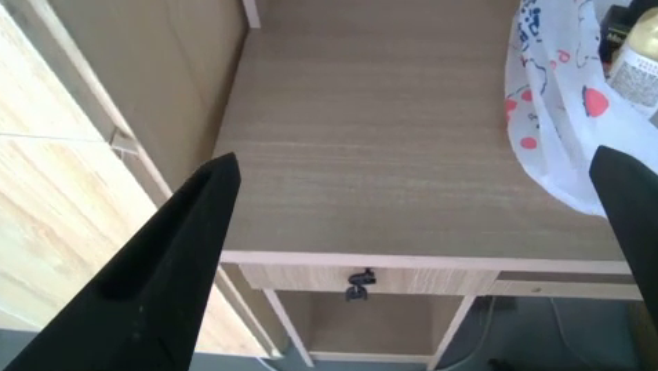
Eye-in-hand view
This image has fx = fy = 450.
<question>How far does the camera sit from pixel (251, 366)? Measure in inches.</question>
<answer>42.5 inches</answer>
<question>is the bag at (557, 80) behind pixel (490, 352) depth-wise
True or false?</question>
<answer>False</answer>
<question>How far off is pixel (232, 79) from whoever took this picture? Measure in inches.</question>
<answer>23.5 inches</answer>
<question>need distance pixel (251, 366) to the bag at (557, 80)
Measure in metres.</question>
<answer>0.928 metres</answer>
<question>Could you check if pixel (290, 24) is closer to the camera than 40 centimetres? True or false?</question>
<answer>False</answer>
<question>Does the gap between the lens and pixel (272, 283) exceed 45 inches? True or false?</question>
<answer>False</answer>
